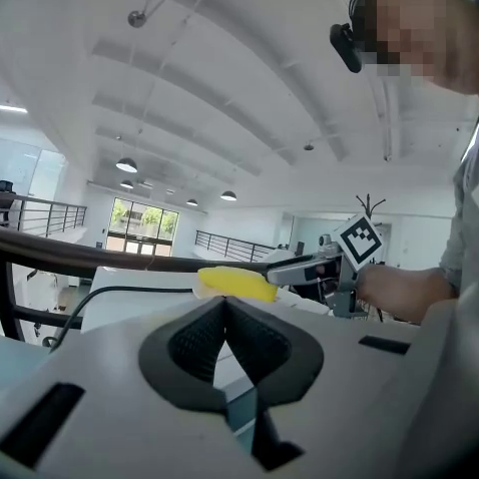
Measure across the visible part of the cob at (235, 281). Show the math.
True span: about 16.2 cm
Edge pixels: (197, 274), (277, 289)
Span in the image = sqrt((277 - 197)^2 + (289 - 274)^2) = 81 px
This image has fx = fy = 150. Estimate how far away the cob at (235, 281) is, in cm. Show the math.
Distance = focal length * true span / span in the image = 150 * 16.2 / 81 = 30.0 cm
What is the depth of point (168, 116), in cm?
330.3
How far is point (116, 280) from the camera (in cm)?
23.5
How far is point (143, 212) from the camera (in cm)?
628.5
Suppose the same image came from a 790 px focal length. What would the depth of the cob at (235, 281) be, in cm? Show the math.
Distance = focal length * true span / span in the image = 790 * 16.2 / 81 = 158.0 cm
